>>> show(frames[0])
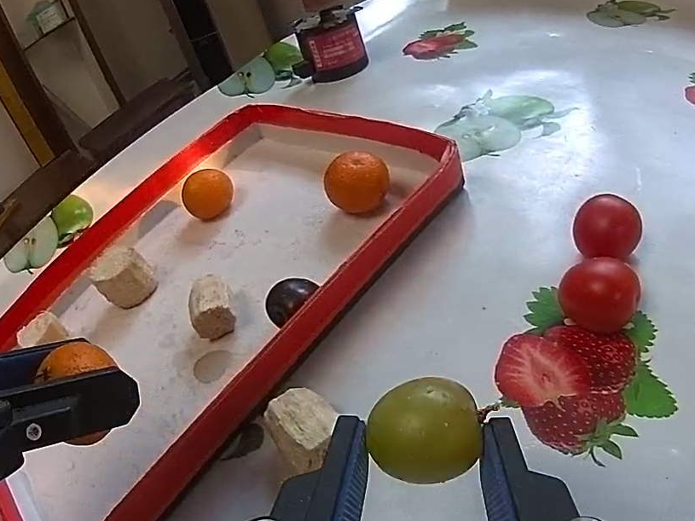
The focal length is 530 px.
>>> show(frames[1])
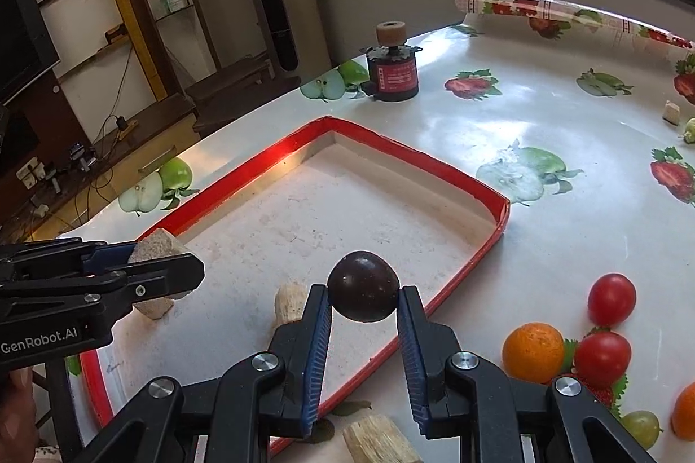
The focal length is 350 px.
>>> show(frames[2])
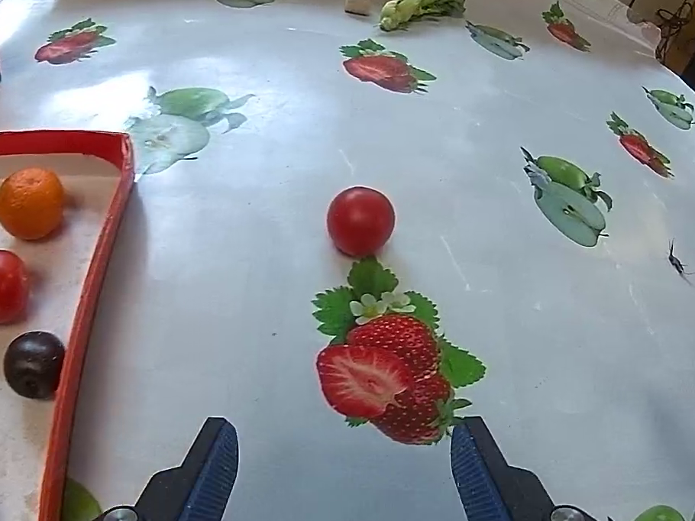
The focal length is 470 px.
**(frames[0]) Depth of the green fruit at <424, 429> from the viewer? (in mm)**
Depth: 113 mm.

